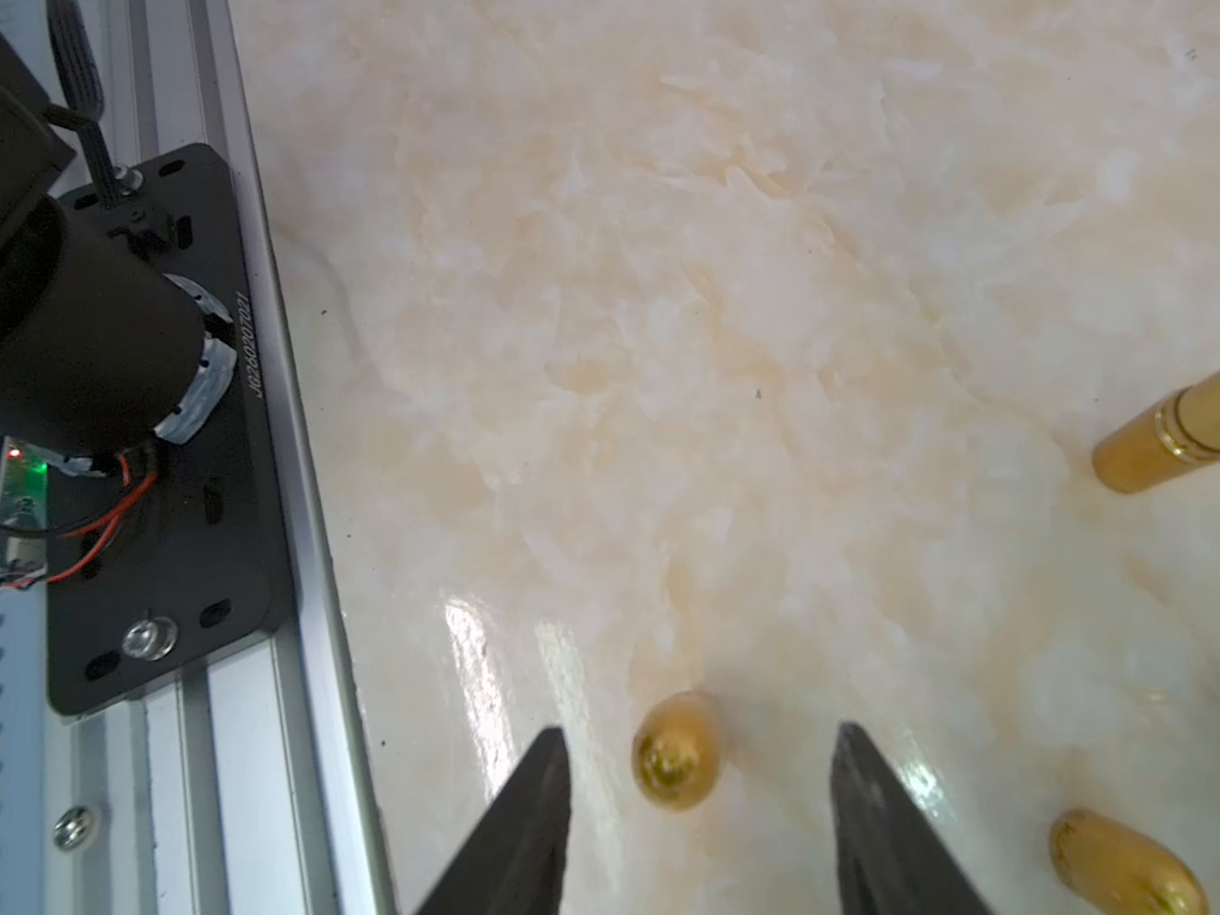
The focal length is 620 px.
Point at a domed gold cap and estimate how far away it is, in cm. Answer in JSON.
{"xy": [1127, 874], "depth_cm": 13.2}
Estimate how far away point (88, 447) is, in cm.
18.9
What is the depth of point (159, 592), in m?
0.190
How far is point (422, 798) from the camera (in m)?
0.173
